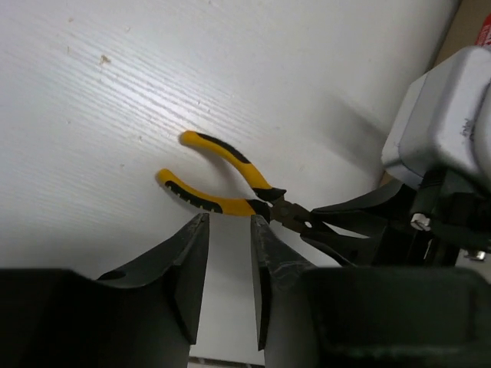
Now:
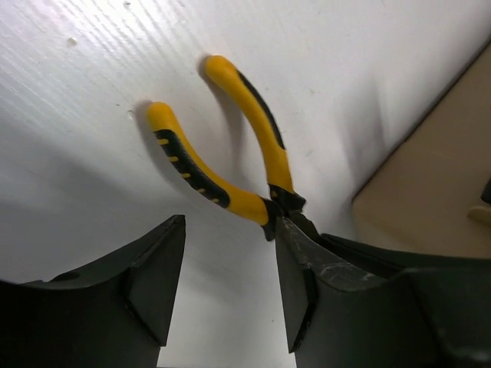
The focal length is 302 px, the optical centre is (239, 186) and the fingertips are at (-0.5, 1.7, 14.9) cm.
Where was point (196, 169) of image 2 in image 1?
[192, 196]
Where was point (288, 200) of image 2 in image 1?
[267, 195]
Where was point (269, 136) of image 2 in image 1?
[235, 160]
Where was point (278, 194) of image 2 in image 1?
[258, 193]
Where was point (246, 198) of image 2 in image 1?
[234, 203]
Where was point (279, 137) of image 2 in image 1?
[243, 157]
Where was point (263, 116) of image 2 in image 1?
[226, 151]
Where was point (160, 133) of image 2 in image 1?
[166, 184]
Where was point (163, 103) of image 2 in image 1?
[164, 170]
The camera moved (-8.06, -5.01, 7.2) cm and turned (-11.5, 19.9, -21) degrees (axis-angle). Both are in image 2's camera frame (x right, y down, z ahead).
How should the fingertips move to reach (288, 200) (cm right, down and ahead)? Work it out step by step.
In image 1: (267, 195)
Lens distortion: small
Without the rotation = (267, 195) rotated by (11.5, -19.9, 21) degrees = (168, 124)
Parallax in x = 168 - 288 = -120 px
Pixels from centre = 168 - 239 = -71 px
Depth = (focal length * move right - pixels from centre * move ahead) / parallax = (302 * (-8.06) - (-71) * 7.2) / (-120) = (-2434.12 - (-511.2)) / (-120) = -1922.92 / (-120) = 16.0 cm
Right of the camera = (x - centre x) * depth / focal length = (288 - 239) * 16.0 / 302 = 2.6 cm
Down from the camera = (y - centre y) * depth / focal length = (200 - 186) * 16.0 / 302 = 0.7 cm
From the fingertips = (right, down, depth) - fingertips = (2.6, 0.7, 16.0) - (-0.5, 1.7, 14.9) = (3.1, -1.0, 1.1) cm
Between the fingers? maybe
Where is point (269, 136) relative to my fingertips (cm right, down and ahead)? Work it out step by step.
In image 1: (235, 160)
Lens distortion: small
Without the rotation = (235, 160) rotated by (11.5, -19.9, 21) degrees = (148, 74)
Parallax in x = 148 - 269 = -121 px
Pixels from centre = 148 - 239 = -91 px
Depth = (focal length * move right - pixels from centre * move ahead) / parallax = (302 * (-8.06) - (-91) * 7.2) / (-121) = (-2434.12 - (-655.2)) / (-121) = -1778.92 / (-121) = 14.7 cm
Right of the camera = (x - centre x) * depth / focal length = (269 - 239) * 14.7 / 302 = 1.5 cm
Down from the camera = (y - centre y) * depth / focal length = (136 - 186) * 14.7 / 302 = -2.4 cm
From the fingertips = (right, down, depth) - fingertips = (1.5, -2.4, 14.7) - (-0.5, 1.7, 14.9) = (2.0, -4.1, -0.2) cm
Between the fingers? no
